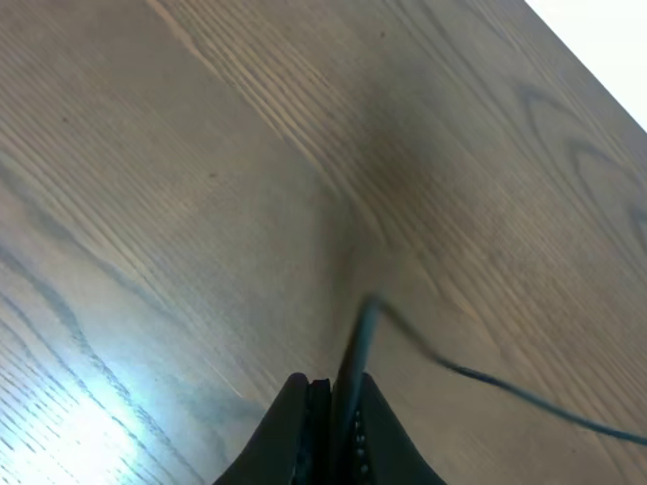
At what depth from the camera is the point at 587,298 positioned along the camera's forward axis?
471 millimetres

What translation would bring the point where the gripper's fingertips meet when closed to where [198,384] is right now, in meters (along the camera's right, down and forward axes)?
(-0.104, 0.084, 0.270)

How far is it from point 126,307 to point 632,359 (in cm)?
52.2

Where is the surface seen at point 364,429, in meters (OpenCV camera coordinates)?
(0.007, 0.030, 0.069)

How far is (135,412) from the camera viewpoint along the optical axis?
351mm

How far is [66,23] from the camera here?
1.274 ft

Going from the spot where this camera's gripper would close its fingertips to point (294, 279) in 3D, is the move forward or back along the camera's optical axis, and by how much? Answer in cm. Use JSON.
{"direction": "forward", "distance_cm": 30.3}

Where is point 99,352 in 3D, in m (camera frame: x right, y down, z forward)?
(-0.180, 0.088, 0.351)

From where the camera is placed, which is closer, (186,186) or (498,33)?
(186,186)

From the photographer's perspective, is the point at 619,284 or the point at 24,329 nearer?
the point at 24,329

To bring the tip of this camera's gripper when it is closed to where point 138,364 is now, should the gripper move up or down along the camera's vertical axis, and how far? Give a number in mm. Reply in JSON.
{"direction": "down", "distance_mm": 65}

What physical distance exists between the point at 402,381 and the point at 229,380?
15.7cm

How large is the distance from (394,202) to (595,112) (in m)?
0.295

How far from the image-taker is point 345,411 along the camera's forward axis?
8.3 centimetres

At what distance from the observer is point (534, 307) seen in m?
0.453

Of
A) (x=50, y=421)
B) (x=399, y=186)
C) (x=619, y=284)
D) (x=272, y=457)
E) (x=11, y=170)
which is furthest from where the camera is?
(x=619, y=284)

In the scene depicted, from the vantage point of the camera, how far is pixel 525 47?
1.669ft

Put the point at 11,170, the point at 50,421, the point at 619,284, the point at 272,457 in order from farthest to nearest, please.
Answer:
1. the point at 619,284
2. the point at 11,170
3. the point at 50,421
4. the point at 272,457

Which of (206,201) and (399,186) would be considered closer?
(206,201)

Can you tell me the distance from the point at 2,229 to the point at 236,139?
0.668 feet

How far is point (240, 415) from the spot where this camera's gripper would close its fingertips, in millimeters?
304

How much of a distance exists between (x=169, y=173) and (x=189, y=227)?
0.169 ft

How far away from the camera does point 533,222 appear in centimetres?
47.0

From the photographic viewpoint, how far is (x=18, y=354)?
338mm

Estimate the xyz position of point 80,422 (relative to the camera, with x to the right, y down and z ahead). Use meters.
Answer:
(-0.189, 0.140, 0.341)

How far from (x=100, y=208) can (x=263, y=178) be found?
14.1 cm

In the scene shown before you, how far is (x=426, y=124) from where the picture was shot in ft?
1.505
